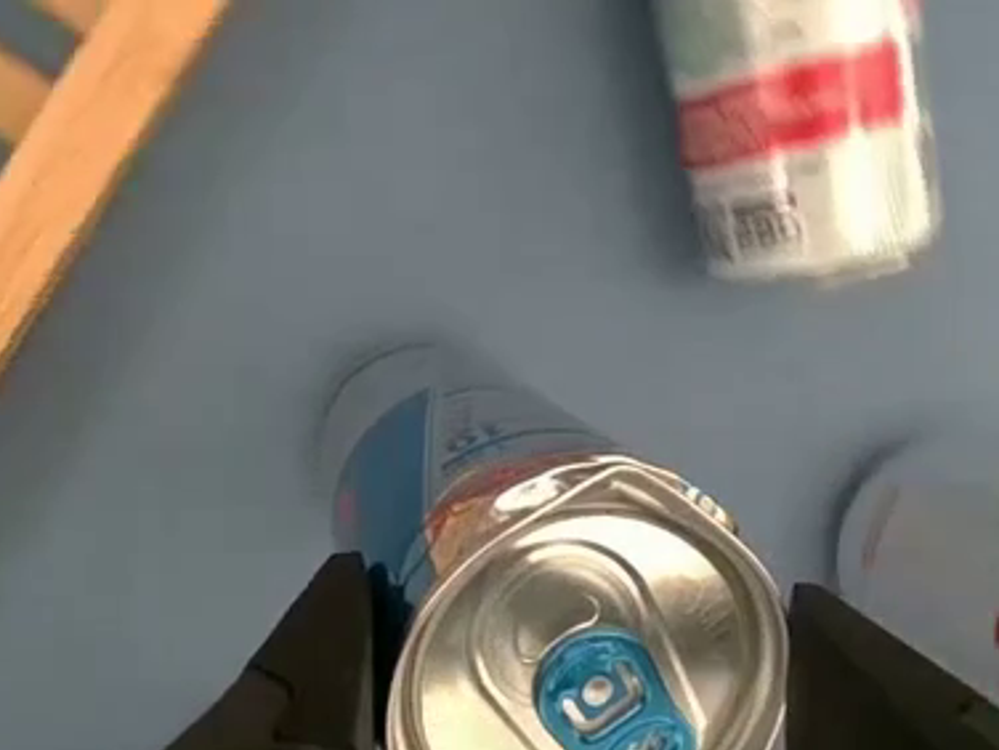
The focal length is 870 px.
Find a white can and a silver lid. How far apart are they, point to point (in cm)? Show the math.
White can: at (806, 142), depth ≈ 18.3 cm
Silver lid: at (588, 687), depth ≈ 10.2 cm
Offset across the image ≈ 10.9 cm
Depth offset = 18.3 - 10.2 = 8.1 cm
Straight-line distance = √(offset across the image² + depth offset²) = √(10.9² + 8.1²) = 13.6 cm
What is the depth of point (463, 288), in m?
0.215
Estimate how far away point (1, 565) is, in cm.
19.3
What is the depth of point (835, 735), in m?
0.090
